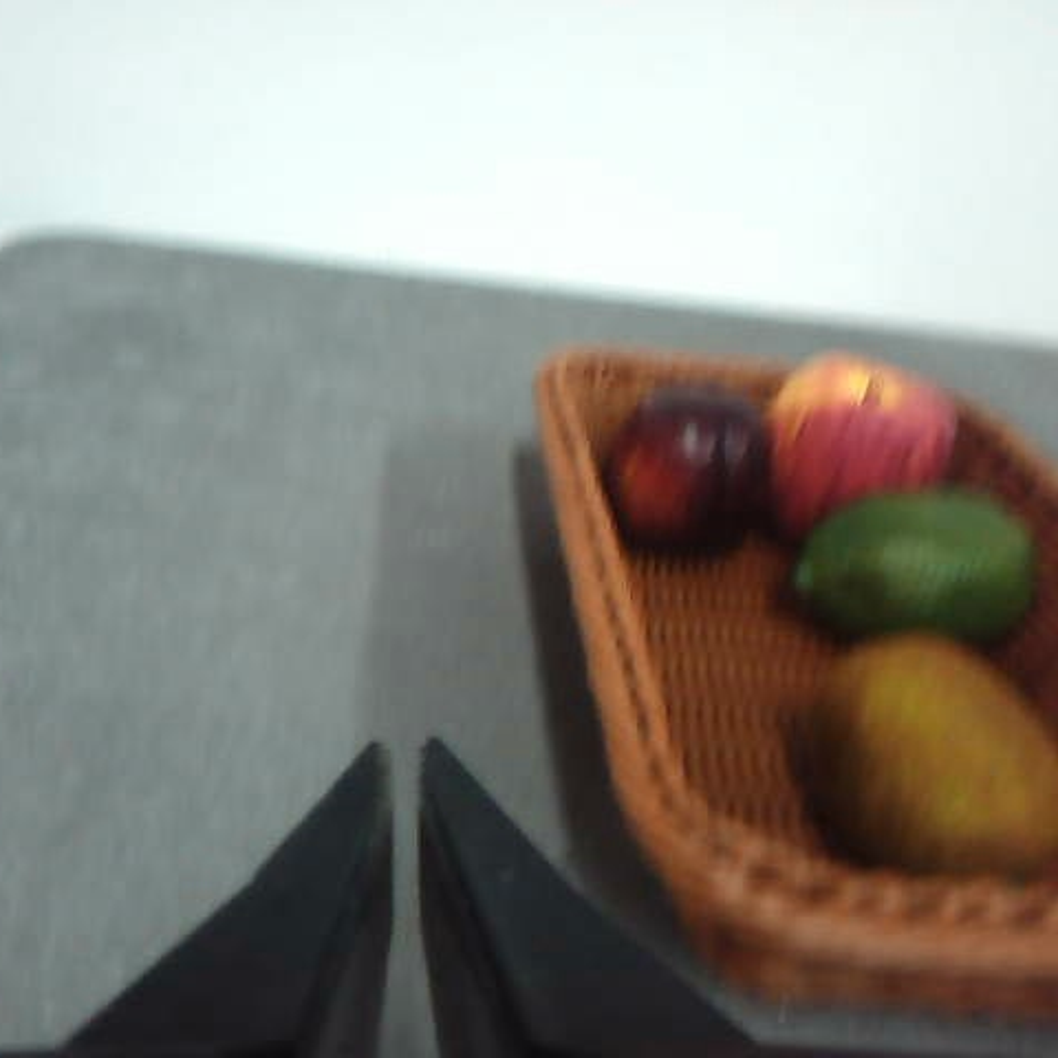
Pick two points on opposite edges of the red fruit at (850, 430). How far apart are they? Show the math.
Real size ≈ 7.1 cm
Opposite edges: (773, 460), (943, 394)
Apparent size = √((943 - 773)² + (460 - 394)²) = 182 px
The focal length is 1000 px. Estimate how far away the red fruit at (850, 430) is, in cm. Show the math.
Depth = focal length · real size / apparent size = 1000 · 7.1 / 182 = 39.0 cm
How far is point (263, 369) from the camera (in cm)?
53.3
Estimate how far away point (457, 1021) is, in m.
0.095
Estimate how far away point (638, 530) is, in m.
0.379
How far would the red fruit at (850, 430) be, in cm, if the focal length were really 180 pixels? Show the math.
Depth = focal length · real size / apparent size = 180 · 7.1 / 182 = 7.0 cm
